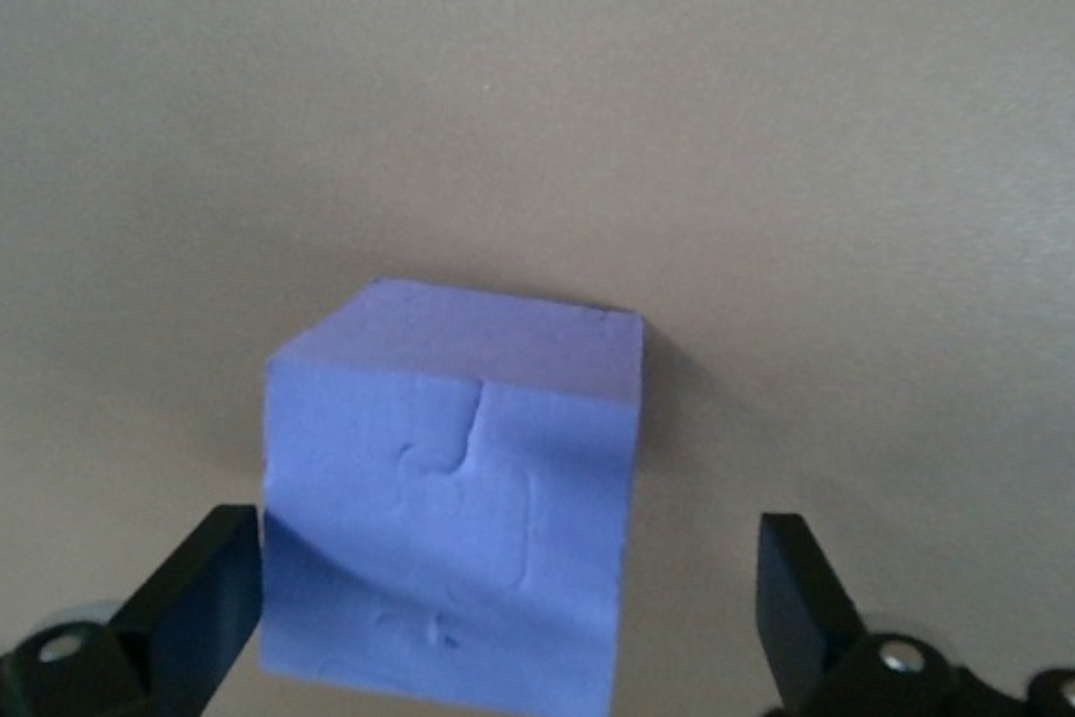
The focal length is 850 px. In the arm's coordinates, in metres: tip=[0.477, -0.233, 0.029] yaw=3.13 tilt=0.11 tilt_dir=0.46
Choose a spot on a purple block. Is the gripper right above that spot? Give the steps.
Purple block: pixel (453, 427)
Going straight down, the gripper lands at: (510, 554)
Error right in the image ~ -0.002 m
Error up in the image ~ 0.037 m
Image right, in the arm's axes = (cos(yaw), sin(yaw)) = (cos(3.13), sin(3.13)) = (-1.000, 0.012)
Image up, in the arm's axes = (-sin(yaw), cos(yaw)) = (-0.012, -1.000)
Move = error right * image right + error up * image up = -0.002 * (-1.000, 0.012) + 0.037 * (-0.012, -1.000) = (0.002, -0.037) m
Goal = tip + move = (0.477, -0.233) + (0.002, -0.037) = (0.479, -0.270) m
Distance to move = sqrt(0.002**2 + (-0.037)**2) = 0.037 m
Lined up (within 0.02 m)? 0.037 >= 0.02, so no
